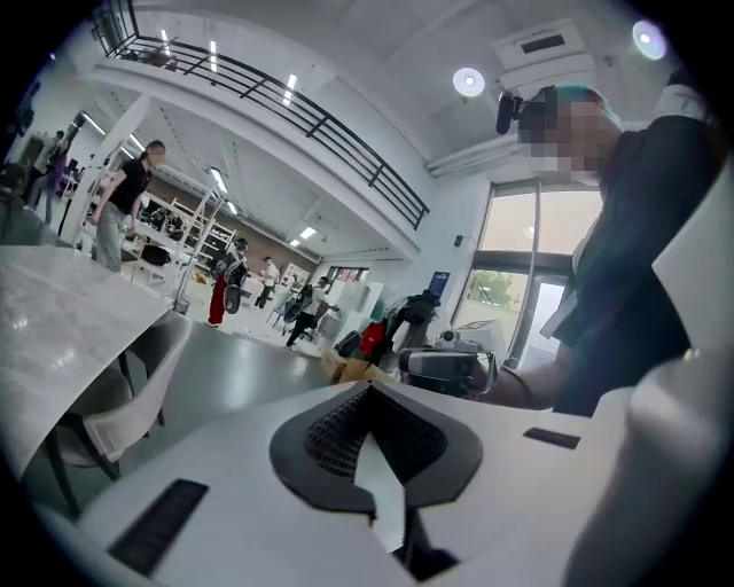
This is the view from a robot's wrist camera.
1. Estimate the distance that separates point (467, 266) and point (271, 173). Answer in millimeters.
My estimate is 3862 millimeters.
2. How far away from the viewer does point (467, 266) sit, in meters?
Its depth is about 2.457 meters.
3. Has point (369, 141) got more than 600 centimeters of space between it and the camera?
no
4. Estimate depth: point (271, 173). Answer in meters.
Maybe 2.636 meters.
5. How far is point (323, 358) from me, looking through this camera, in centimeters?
Point (323, 358) sits about 252.2 centimeters away.
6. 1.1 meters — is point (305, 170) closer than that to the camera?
no
